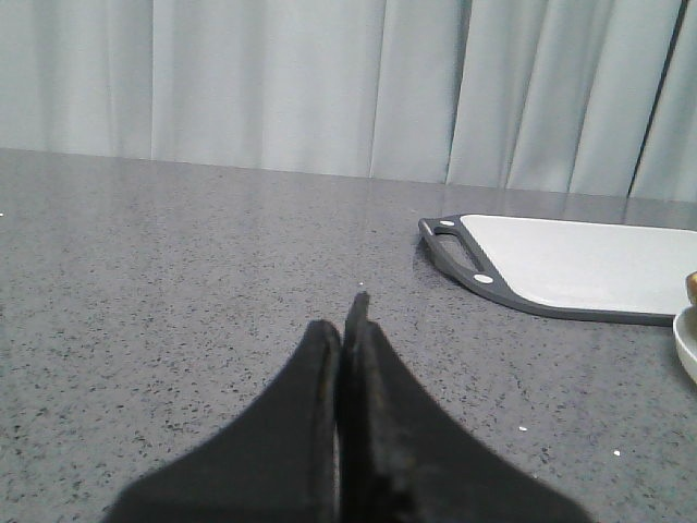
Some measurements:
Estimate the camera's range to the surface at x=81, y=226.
Roughly 0.491 m.

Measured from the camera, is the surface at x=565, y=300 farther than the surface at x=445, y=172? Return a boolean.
False

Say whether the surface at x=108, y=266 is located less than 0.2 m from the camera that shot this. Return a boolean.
False

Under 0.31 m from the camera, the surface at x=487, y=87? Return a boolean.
False

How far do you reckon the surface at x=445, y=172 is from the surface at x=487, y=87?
Roughly 0.130 m.

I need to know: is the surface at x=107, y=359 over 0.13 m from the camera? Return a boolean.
True

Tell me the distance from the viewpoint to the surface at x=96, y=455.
Roughly 0.229 m.

